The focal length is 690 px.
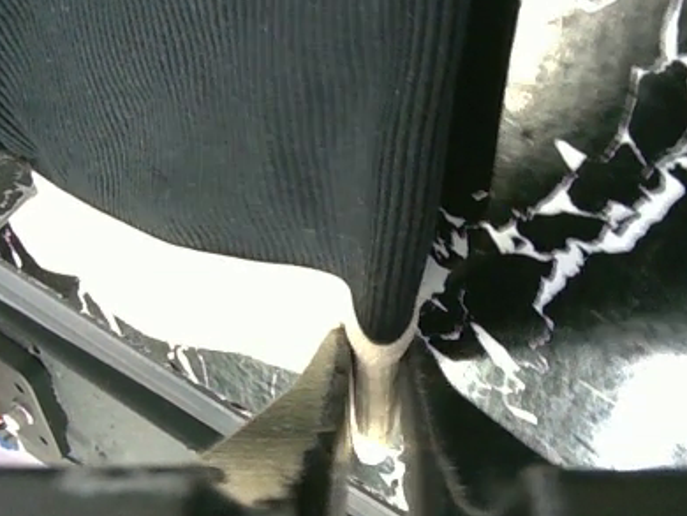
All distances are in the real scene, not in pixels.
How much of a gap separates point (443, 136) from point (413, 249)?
21 millimetres

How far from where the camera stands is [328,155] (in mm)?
124

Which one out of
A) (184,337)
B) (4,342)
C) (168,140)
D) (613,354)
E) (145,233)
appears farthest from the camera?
(4,342)

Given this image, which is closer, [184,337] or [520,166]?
[520,166]

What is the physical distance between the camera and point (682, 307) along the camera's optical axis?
0.346 ft

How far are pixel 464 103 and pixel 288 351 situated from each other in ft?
0.294

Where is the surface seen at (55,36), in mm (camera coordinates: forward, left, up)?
(145, 59, 46)

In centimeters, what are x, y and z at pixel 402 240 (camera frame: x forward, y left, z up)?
(11.8, -1.0, 0.3)

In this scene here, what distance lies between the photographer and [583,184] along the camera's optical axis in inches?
4.08

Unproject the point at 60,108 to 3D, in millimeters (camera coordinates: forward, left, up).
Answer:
(158, 63, 34)

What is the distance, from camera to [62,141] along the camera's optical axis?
0.541 ft

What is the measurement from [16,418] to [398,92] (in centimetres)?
30.6

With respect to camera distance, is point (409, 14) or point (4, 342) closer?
point (409, 14)

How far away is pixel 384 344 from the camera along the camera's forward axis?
129mm

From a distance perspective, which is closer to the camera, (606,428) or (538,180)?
(538,180)

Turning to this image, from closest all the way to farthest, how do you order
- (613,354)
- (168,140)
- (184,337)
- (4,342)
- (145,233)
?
(613,354) < (168,140) < (145,233) < (184,337) < (4,342)

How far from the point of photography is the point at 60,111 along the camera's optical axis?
6.25 inches

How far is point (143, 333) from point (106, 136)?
0.087m

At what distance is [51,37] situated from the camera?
0.146 meters

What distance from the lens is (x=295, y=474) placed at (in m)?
0.077

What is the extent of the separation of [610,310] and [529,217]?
2.1 centimetres

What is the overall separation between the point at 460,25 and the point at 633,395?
0.072m

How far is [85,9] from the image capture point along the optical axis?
137 mm
